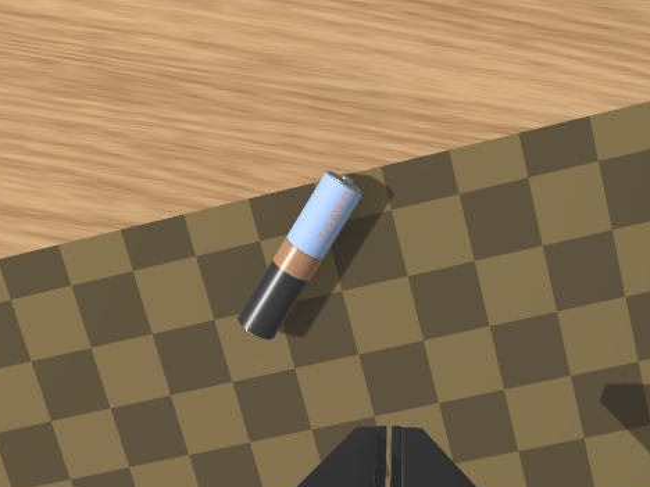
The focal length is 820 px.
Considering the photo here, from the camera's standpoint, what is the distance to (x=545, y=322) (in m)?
0.204

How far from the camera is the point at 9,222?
0.731 ft

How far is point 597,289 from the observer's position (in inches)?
7.89

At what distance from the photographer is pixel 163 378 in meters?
0.222

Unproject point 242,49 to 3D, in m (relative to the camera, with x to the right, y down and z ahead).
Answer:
(-0.020, -0.048, 0.206)

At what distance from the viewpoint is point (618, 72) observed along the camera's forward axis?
0.633ft

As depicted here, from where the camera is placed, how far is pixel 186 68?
0.686ft

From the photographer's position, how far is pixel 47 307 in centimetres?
22.4

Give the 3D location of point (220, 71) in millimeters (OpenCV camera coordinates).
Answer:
(-26, -42, 208)

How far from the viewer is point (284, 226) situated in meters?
0.210
